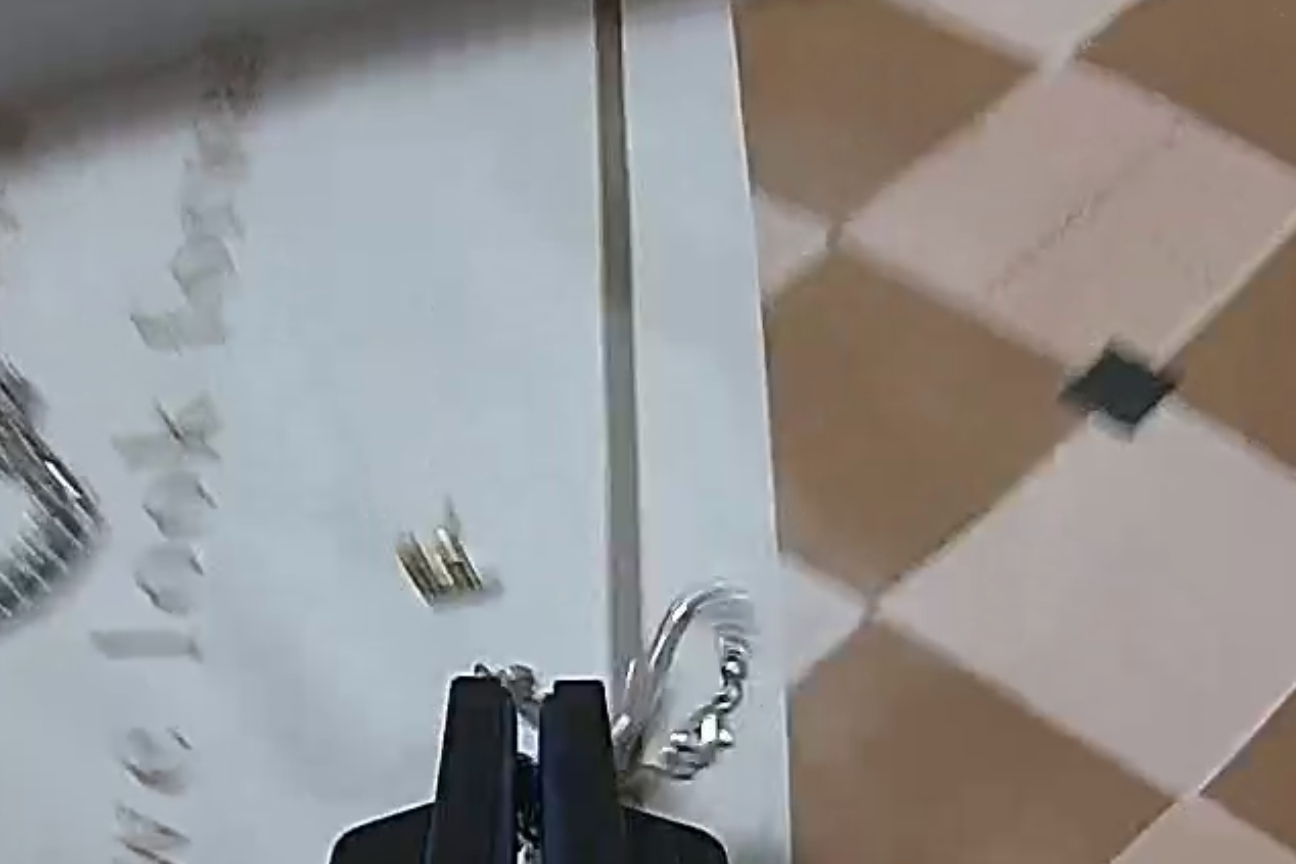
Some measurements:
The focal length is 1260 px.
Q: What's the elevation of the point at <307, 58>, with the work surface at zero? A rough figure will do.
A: Approx. 0 cm.
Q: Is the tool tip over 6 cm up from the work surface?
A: No.
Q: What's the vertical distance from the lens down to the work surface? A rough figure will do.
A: Approx. 17 cm.
